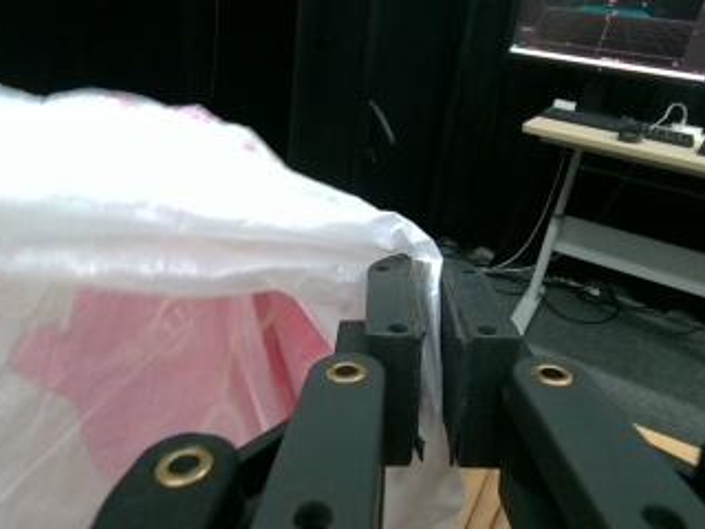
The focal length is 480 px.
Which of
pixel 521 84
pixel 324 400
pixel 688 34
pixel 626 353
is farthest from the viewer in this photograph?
pixel 521 84

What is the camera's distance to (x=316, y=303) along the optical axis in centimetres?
13.3

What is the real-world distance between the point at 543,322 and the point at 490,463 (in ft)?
5.830

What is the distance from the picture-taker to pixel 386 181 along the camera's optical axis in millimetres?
1773

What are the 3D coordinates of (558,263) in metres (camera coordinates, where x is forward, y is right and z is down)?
(1.964, 0.869, -0.005)

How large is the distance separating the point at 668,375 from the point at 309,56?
5.002ft

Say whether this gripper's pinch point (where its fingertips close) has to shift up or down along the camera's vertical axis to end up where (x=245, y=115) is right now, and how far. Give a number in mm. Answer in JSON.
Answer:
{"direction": "up", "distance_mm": 461}

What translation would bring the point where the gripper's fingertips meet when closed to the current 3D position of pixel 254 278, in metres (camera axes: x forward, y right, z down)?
(0.020, -0.042, -0.003)

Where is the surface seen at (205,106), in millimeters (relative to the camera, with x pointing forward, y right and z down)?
(1455, -434, -471)

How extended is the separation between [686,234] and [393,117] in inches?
42.68

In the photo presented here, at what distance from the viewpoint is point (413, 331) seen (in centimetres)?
7.8

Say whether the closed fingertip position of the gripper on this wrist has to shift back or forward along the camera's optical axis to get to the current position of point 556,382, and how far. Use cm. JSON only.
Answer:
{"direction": "back", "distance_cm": 4.4}

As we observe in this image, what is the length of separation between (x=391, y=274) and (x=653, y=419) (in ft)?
5.138

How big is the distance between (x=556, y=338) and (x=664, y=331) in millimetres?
467

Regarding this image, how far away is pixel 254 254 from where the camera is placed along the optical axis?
0.129 meters

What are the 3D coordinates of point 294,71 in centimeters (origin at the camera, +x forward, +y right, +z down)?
(136.5, -16.2, -54.7)

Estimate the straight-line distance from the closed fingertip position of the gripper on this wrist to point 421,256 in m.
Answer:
0.014

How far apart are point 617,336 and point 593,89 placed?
873mm

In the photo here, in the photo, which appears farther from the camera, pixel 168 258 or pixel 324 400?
pixel 168 258

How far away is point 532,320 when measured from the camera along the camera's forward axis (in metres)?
1.725

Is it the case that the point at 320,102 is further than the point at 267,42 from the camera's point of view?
Yes

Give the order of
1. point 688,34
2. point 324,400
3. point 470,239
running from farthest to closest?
point 470,239, point 688,34, point 324,400

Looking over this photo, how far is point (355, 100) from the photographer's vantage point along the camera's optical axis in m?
1.469

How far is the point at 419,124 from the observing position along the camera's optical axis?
1.841 meters

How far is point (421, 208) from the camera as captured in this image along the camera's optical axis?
2.150m

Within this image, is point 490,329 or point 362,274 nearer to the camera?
point 490,329

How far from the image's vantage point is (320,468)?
0.052 meters
